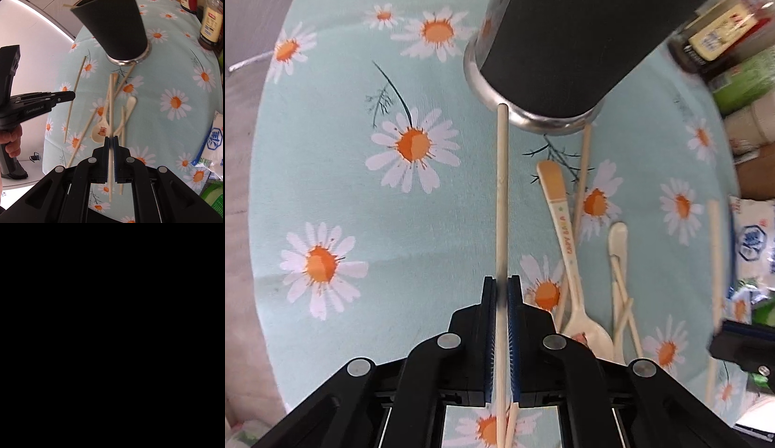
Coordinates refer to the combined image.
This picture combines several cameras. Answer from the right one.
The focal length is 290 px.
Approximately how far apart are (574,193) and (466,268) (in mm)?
94

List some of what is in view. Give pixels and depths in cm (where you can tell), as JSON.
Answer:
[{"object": "pale wooden chopstick", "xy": [500, 190]}, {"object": "daisy-print worktop", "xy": [324, 161], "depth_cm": 16.5}]

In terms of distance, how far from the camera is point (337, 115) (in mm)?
171

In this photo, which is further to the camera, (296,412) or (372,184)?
(372,184)

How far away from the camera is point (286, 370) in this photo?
5.47 inches

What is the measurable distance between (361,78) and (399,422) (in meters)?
0.214

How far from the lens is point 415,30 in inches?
7.59

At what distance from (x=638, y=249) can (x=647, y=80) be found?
175 mm

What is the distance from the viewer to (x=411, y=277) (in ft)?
0.560

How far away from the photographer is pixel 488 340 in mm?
84

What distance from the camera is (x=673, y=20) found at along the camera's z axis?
0.096 m

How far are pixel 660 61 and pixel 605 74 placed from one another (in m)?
0.189

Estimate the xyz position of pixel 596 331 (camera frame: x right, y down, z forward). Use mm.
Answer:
(68, 76, 188)

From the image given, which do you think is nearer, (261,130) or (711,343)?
(711,343)

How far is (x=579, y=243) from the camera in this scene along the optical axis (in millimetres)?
200

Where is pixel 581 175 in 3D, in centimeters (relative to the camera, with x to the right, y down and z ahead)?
(6.0, -3.5, 20.5)

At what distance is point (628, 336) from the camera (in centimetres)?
20.1

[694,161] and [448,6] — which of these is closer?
[448,6]
